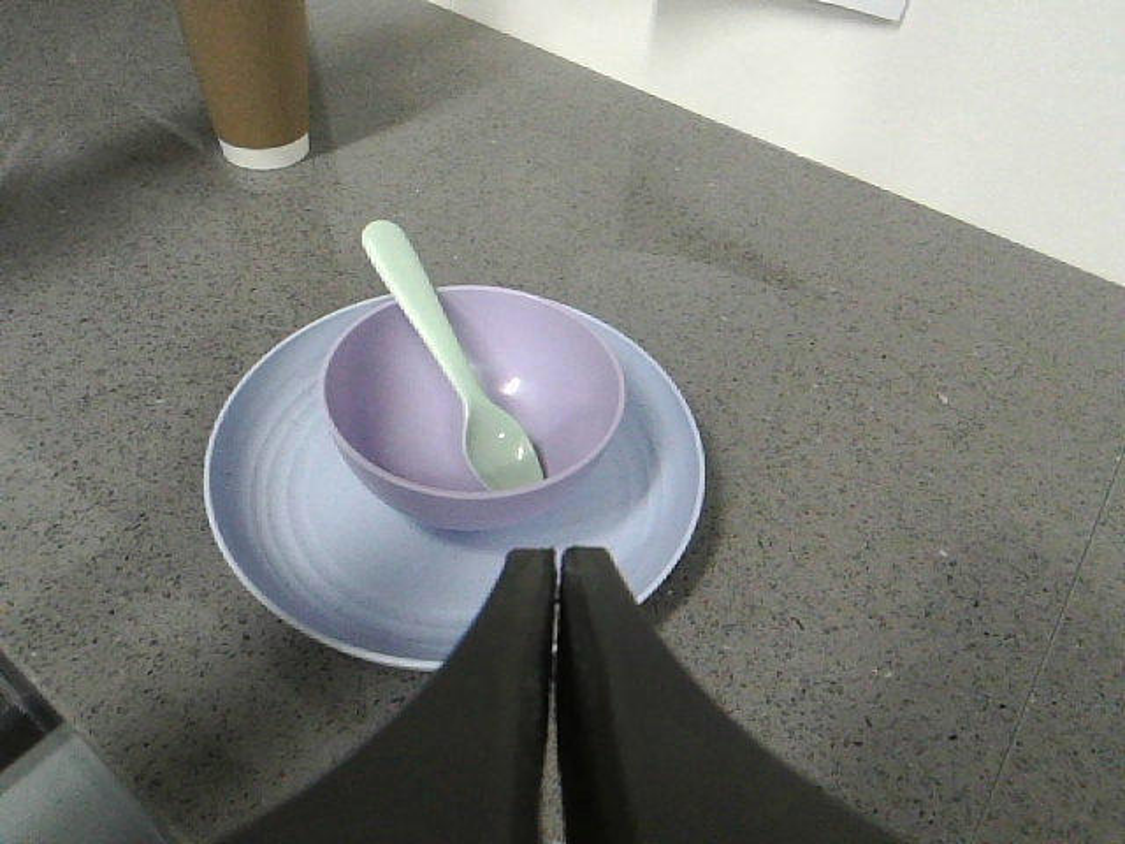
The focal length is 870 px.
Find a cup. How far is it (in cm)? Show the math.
Pixel: (248, 44)
Opposite edges: (200, 85), (307, 82)
Size in pixels = sqrt((307 - 200)**2 + (85 - 82)**2) = 107 px
Real size ~ 6.4 cm
Distance from the camera = focal length * real size / size in pixels = 870 * 6.4 / 107 = 52.0 cm
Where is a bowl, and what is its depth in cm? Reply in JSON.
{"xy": [545, 368], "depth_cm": 43.7}
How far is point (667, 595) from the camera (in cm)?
37.3
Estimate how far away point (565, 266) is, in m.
0.540
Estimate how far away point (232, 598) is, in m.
0.356
